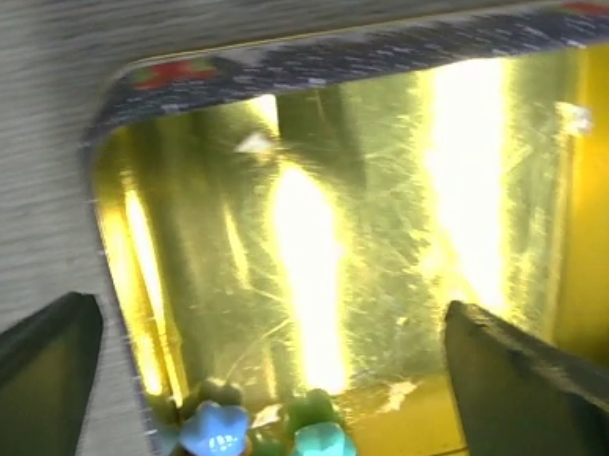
What distance is pixel (x=213, y=110) from the camera at (millimetres)?
=> 178 millimetres.
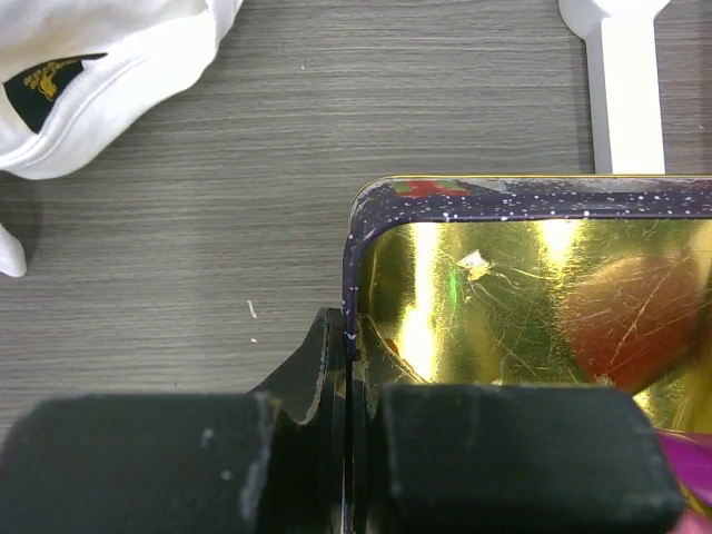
What distance is pixel (x=240, y=137) from the camera at (millimetres)?
=> 256 millimetres.
